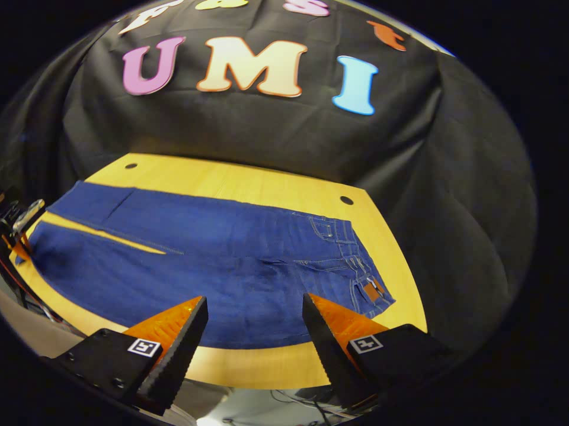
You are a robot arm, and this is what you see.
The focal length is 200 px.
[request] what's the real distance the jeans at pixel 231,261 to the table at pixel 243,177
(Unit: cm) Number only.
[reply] 43.4
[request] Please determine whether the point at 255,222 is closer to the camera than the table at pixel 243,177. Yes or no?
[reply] Yes
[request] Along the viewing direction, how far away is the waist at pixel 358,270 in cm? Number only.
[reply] 33.8
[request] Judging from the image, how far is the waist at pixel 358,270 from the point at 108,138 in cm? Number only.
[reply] 117.0
